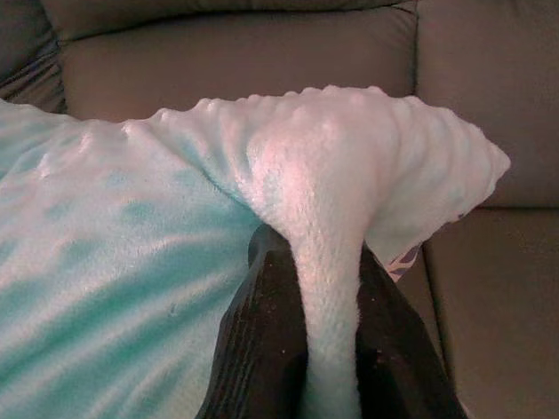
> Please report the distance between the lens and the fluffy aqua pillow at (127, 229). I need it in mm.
approx. 103 mm
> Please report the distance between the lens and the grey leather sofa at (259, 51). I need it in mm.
approx. 482 mm
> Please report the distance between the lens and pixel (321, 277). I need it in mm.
approx. 66 mm
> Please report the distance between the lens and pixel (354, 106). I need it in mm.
approx. 113 mm
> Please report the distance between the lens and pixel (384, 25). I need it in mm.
approx. 470 mm
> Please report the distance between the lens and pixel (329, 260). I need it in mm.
approx. 67 mm
